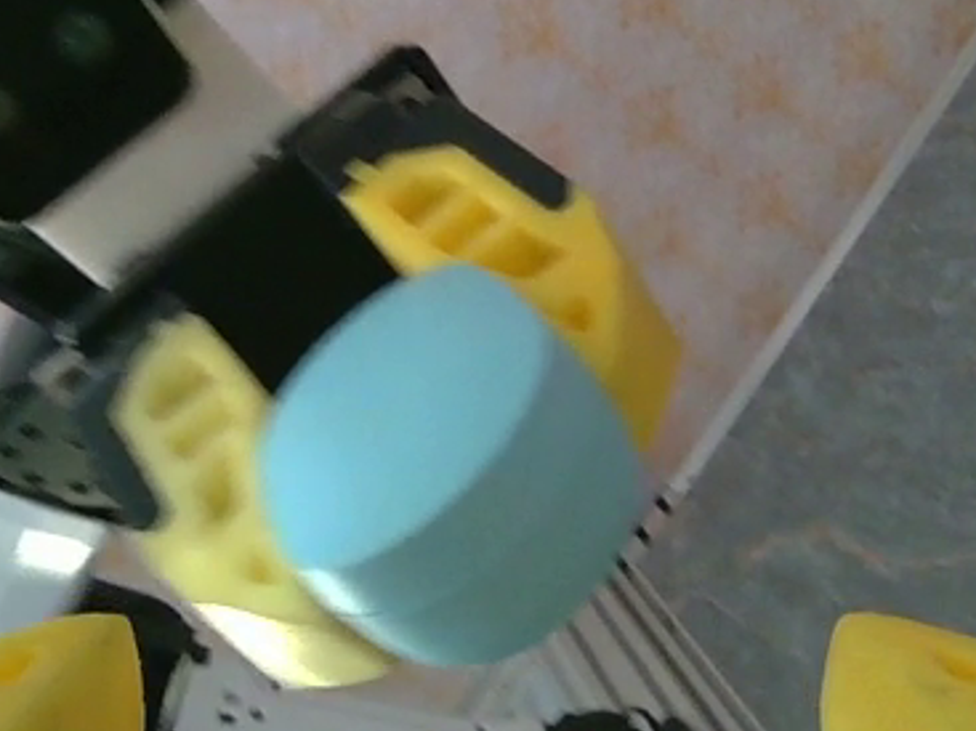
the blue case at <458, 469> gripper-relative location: 0.2 centimetres left, then 0.8 centimetres up, then 1.8 centimetres forward
